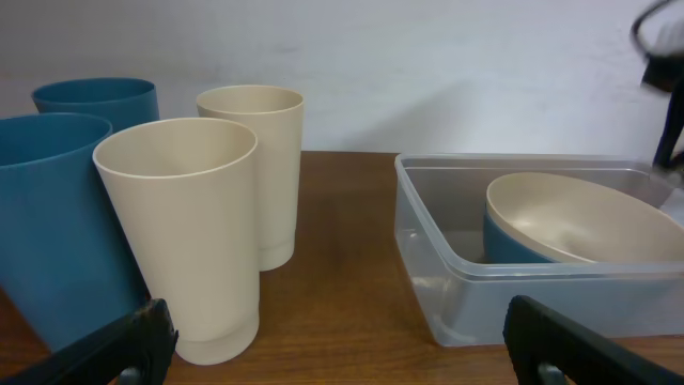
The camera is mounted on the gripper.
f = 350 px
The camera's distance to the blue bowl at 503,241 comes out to 31 centimetres.
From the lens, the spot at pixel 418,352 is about 28 centimetres away.
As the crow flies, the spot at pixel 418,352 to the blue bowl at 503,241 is 12 centimetres.
